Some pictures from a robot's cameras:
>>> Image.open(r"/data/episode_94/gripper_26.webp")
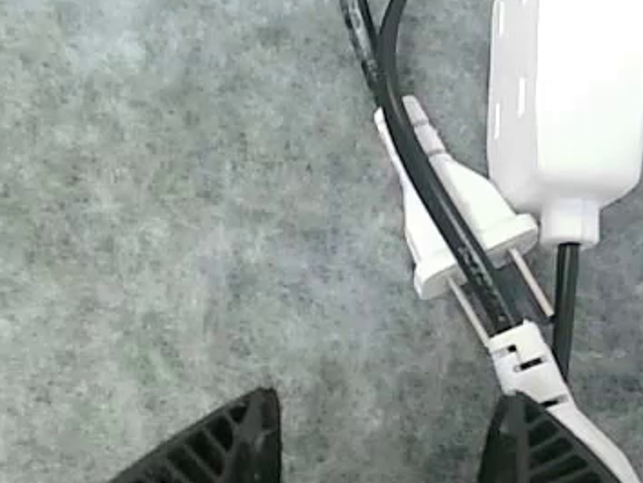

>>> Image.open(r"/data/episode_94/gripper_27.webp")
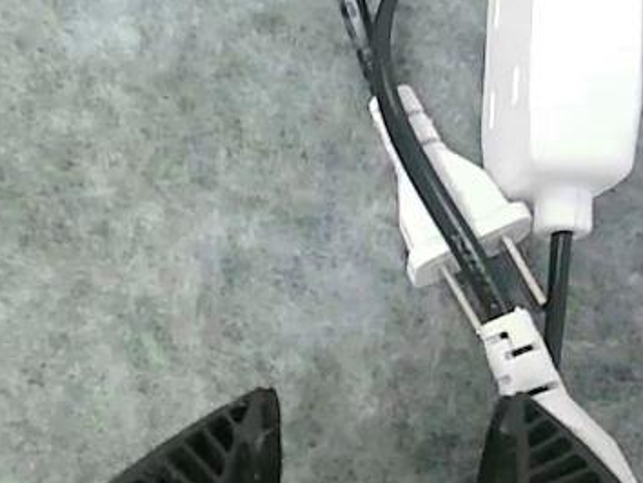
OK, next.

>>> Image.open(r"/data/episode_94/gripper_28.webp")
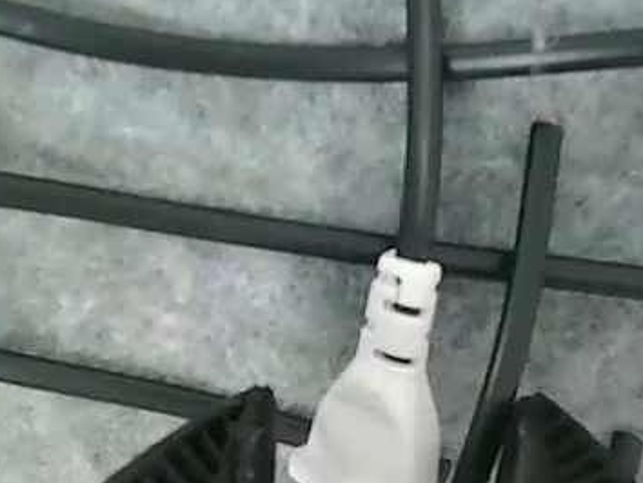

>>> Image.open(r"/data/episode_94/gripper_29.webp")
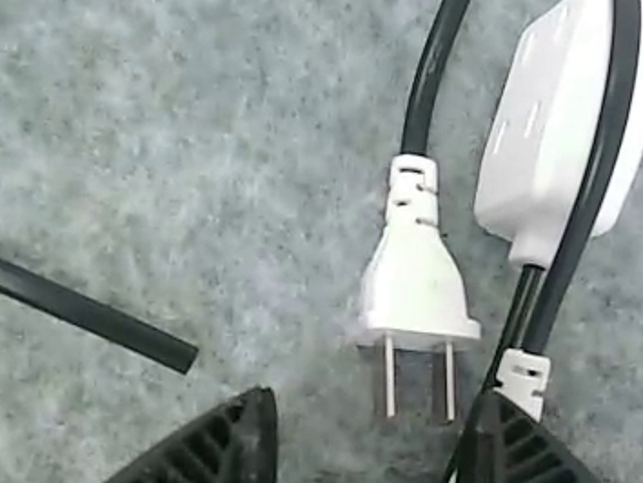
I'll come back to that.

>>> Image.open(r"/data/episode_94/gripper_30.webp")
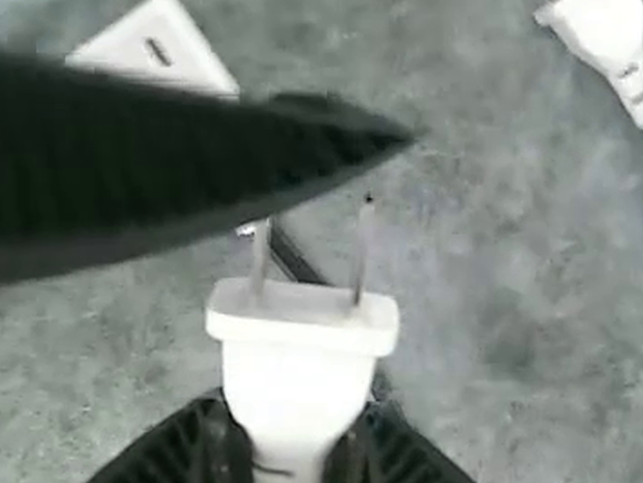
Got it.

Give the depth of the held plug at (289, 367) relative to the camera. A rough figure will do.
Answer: around 12 centimeters
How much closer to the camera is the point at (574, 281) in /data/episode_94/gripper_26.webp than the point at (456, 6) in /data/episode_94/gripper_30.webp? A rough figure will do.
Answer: 7 centimeters
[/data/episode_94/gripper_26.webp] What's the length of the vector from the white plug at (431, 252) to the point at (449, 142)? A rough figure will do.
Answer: around 3 centimeters
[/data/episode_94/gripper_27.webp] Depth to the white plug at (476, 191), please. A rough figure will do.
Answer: around 15 centimeters
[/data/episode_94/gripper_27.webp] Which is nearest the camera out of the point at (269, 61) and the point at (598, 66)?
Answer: the point at (598, 66)
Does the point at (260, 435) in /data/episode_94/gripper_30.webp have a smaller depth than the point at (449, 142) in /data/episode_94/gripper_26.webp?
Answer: yes
